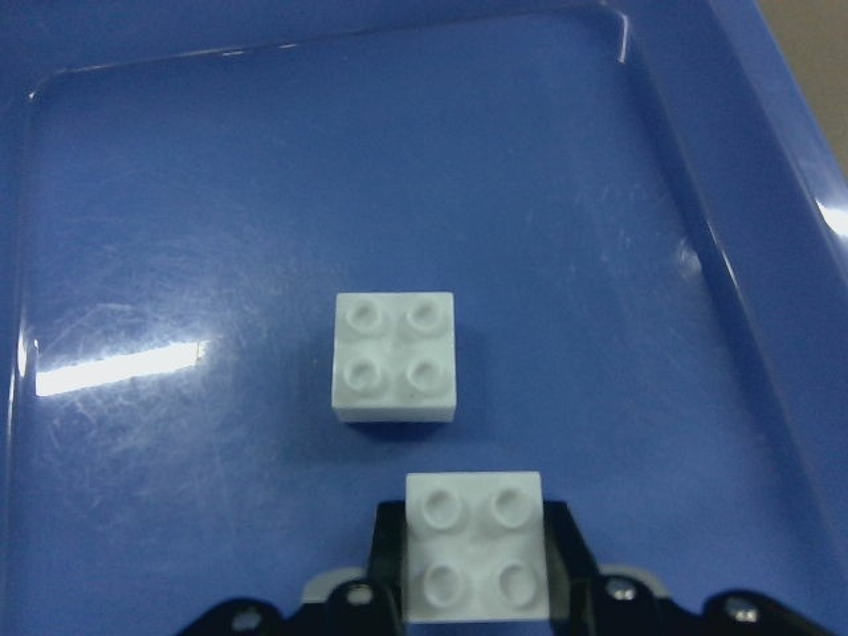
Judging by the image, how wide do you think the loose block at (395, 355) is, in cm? 3.2
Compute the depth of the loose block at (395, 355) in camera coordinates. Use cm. 16.2
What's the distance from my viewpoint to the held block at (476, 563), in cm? 13.9
